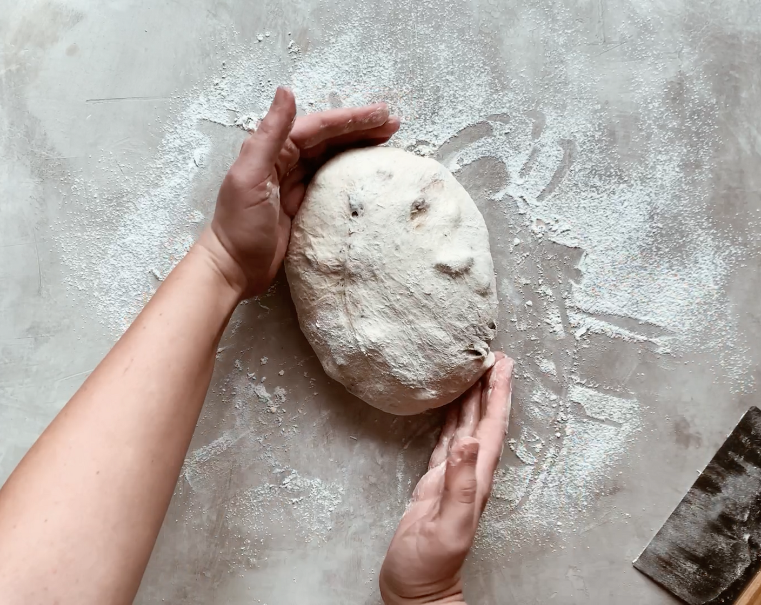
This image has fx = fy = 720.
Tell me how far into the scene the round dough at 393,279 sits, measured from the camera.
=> 57.1 cm
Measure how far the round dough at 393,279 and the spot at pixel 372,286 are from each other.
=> 1.8 cm
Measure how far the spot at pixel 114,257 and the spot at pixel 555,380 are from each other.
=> 40.9 cm
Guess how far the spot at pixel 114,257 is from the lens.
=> 64.2 cm
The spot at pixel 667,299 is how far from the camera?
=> 64.2 cm
